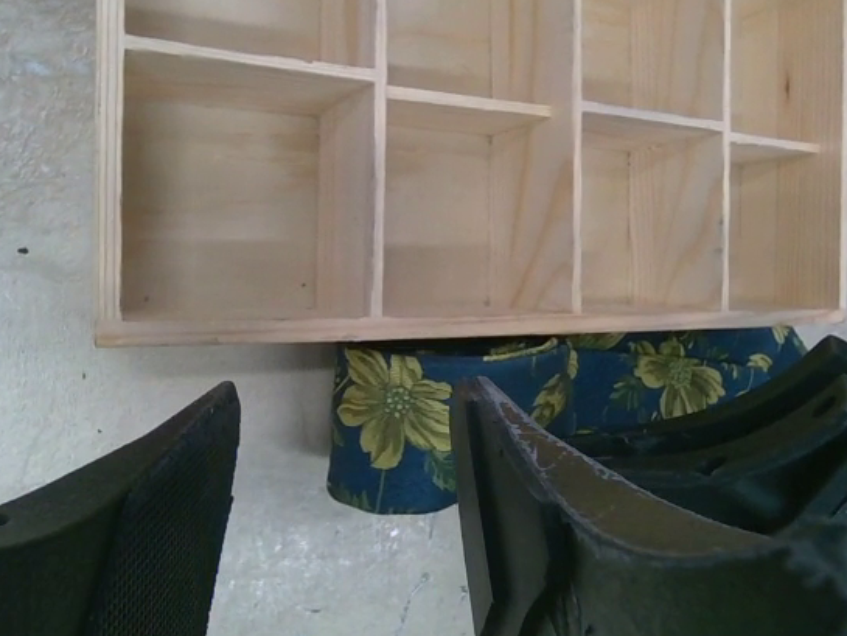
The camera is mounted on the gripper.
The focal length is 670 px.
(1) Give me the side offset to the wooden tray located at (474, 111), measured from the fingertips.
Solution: Probably 3.8 cm right.
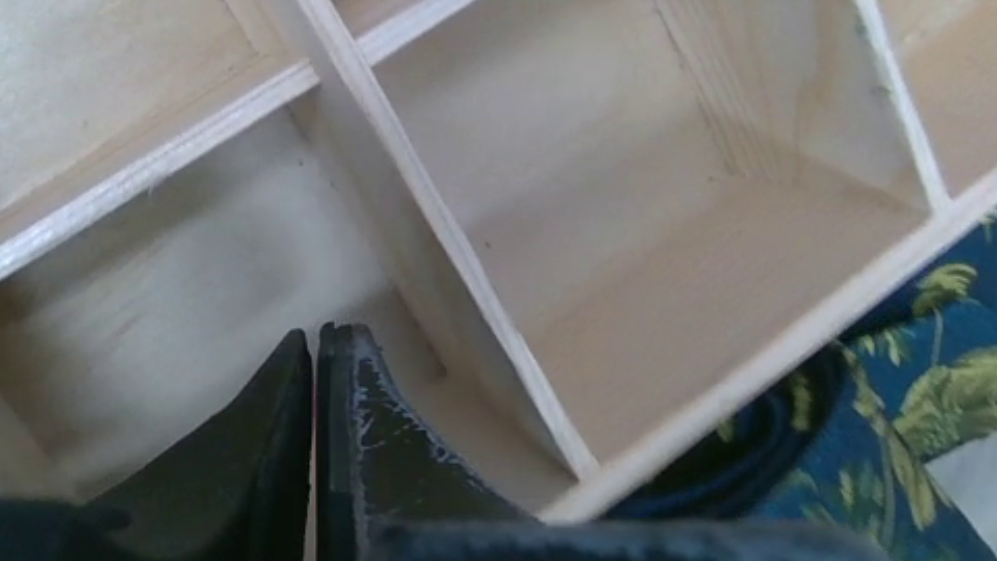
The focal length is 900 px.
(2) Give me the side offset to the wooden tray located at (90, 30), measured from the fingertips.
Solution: Probably 4.2 cm left.
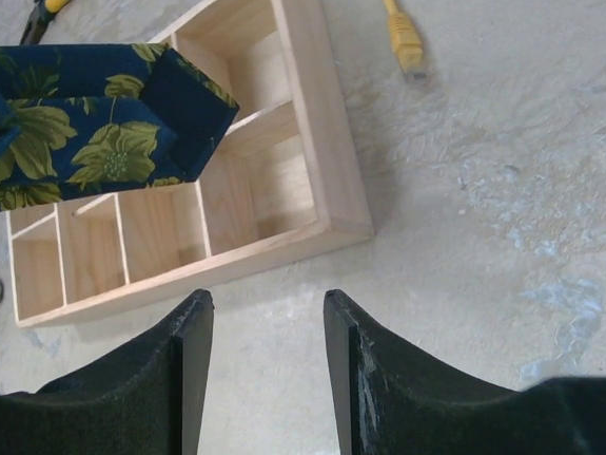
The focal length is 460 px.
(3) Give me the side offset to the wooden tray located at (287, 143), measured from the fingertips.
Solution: Probably 1.1 cm right.
